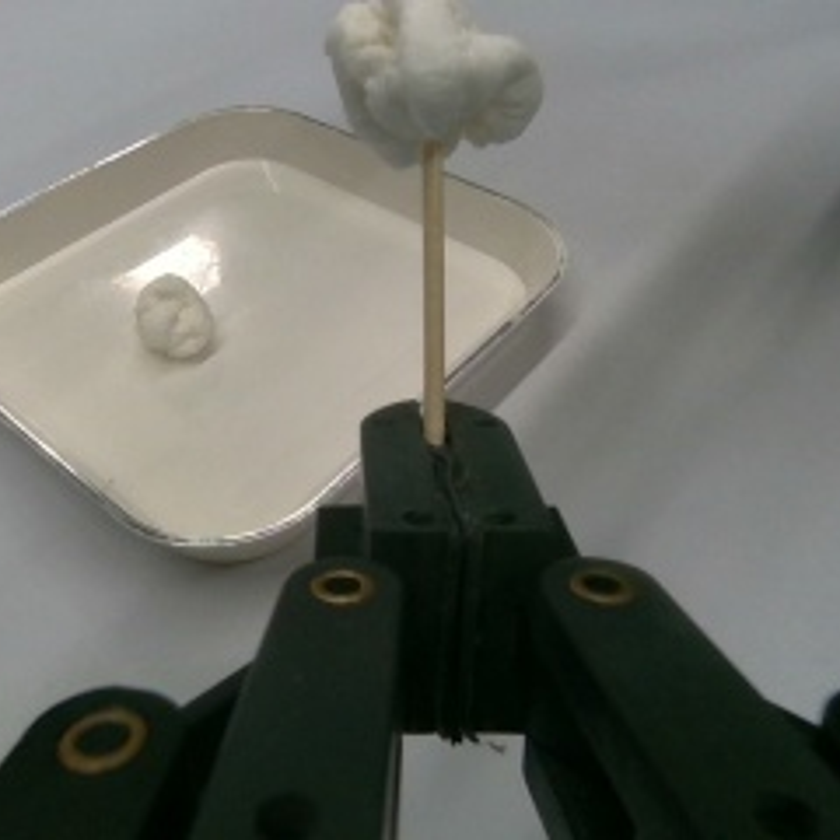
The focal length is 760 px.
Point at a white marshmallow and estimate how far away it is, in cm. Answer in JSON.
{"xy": [439, 82], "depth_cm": 11.2}
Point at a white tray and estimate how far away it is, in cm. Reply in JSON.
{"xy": [250, 201], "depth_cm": 26.6}
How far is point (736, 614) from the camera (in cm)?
16.0
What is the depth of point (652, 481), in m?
0.184
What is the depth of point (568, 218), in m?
0.259
